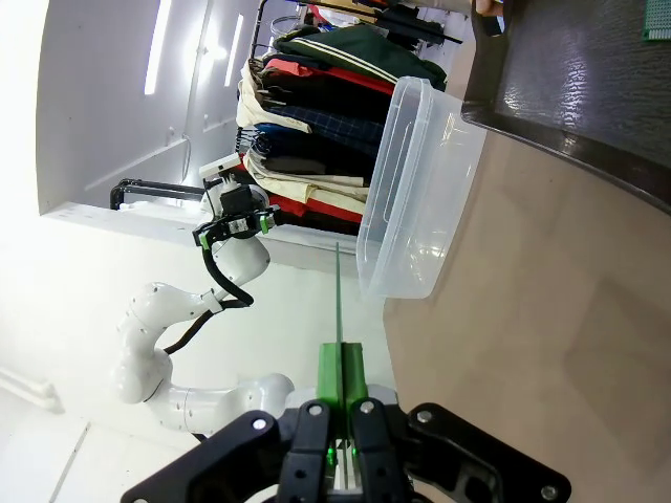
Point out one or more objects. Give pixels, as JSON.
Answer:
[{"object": "held PCB", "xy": [338, 294]}]

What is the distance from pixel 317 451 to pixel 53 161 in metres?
2.355

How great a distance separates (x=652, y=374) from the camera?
159mm

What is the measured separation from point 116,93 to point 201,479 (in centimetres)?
288.2

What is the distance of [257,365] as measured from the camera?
6.884 ft

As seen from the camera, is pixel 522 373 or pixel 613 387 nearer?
pixel 613 387

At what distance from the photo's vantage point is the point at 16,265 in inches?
71.65

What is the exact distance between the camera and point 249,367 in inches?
82.86

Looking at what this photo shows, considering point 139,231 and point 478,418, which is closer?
point 478,418

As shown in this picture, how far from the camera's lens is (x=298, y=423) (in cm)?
11.2

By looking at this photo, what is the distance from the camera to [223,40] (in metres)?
4.114

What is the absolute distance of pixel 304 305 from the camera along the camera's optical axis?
1.902 m

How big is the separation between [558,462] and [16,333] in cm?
322.9

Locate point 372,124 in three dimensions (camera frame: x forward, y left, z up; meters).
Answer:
(1.589, -0.160, 0.597)

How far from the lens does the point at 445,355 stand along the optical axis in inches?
18.85

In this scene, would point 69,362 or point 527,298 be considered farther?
point 69,362

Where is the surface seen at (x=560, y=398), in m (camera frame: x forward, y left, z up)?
(0.240, -0.171, -0.106)

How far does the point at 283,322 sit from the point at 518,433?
5.703ft
